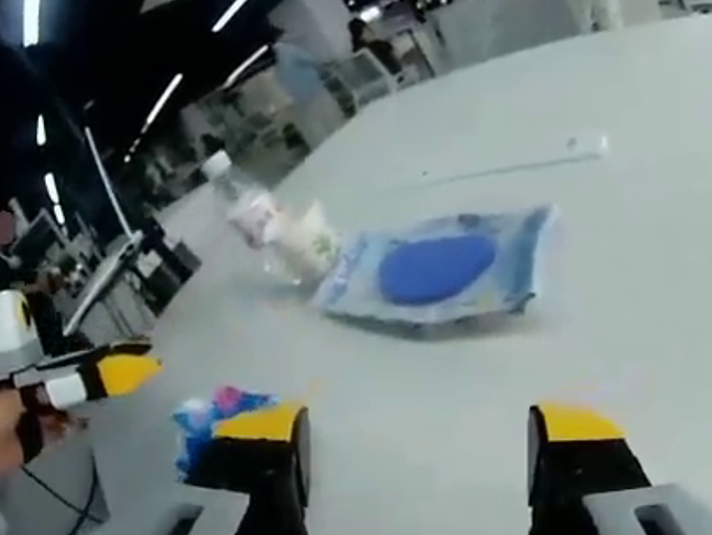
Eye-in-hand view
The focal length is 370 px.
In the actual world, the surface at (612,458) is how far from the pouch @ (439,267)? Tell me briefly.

About 24.0 cm apart.

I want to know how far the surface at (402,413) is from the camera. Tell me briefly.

Close to 22.8 cm.

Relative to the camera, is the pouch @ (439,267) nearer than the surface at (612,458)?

No

